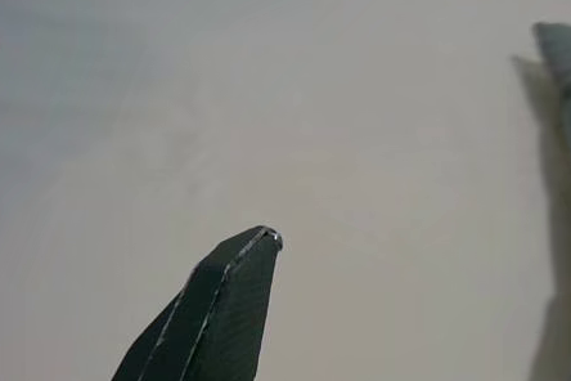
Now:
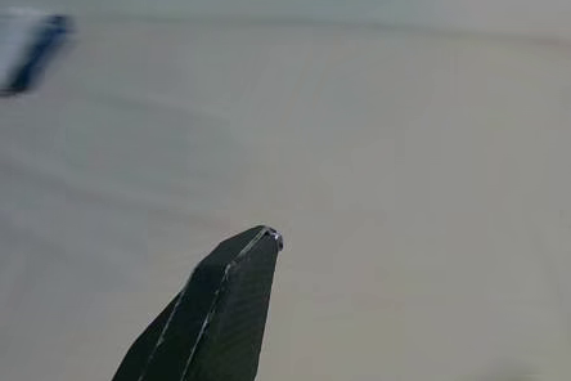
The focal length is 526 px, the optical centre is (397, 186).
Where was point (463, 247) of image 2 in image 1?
[373, 122]
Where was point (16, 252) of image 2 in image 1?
out of view
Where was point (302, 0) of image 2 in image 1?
out of view
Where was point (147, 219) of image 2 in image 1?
[62, 121]
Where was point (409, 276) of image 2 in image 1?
[316, 149]
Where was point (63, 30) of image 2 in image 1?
out of view
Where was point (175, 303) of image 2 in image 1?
on the gripper
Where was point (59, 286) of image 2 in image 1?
out of view
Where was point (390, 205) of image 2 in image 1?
[303, 90]
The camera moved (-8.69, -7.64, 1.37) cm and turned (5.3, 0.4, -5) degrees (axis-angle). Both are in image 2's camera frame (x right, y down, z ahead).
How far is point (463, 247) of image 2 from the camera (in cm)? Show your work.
Match in image 1: (373, 122)
Lens distortion: small
Corrected for the turn = (373, 122) rotated by (-5.3, -0.4, 5) degrees = (373, 169)
Shift in x = 373 - 463 = -90 px
Pixels from centre = 373 - 397 = -24 px
Depth = (focal length * move right - pixels from centre * move ahead) / shift = (526 * (-8.69) - (-24) * 1.37) / (-90) = (-4570.94 - (-32.88)) / (-90) = -4538.06 / (-90) = 50.4 cm
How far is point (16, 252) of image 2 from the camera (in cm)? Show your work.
Match in image 1: out of view, so can't triangulate
Depth ≈ 46.8 cm
